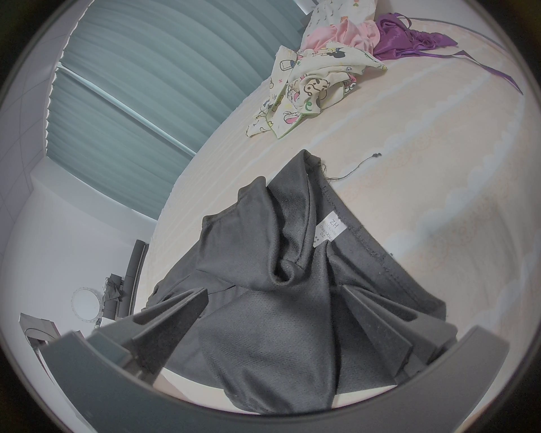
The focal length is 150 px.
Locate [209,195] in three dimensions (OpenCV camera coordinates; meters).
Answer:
(-0.154, -0.053, 0.352)

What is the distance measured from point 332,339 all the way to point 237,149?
410mm

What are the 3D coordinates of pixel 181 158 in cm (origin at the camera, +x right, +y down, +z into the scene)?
(-103.6, -68.5, 147.8)

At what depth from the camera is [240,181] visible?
0.865ft

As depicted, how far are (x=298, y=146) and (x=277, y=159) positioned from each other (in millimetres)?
38

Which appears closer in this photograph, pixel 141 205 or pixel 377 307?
pixel 377 307

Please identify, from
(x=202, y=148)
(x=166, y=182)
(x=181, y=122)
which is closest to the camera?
(x=202, y=148)

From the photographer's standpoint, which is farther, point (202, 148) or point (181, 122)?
point (181, 122)

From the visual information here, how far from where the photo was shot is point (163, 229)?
0.685 meters

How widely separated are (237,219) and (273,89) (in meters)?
0.290

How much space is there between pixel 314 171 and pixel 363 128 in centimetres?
8.0

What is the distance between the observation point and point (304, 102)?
18.8 cm

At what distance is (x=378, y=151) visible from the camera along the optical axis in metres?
0.112

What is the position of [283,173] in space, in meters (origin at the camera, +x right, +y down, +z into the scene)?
(0.015, -0.048, 0.158)

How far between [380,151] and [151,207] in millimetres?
2689

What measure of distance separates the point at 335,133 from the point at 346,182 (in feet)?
0.261

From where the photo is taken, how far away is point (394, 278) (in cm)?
7.1

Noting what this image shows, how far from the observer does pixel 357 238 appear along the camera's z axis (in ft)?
0.324

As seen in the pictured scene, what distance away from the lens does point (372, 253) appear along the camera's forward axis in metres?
0.087

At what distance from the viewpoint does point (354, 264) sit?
0.302ft

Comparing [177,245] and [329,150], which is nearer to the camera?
[329,150]

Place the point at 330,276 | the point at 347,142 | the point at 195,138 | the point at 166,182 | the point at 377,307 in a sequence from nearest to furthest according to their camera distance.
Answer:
1. the point at 377,307
2. the point at 330,276
3. the point at 347,142
4. the point at 195,138
5. the point at 166,182

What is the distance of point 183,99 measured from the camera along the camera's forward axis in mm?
1023
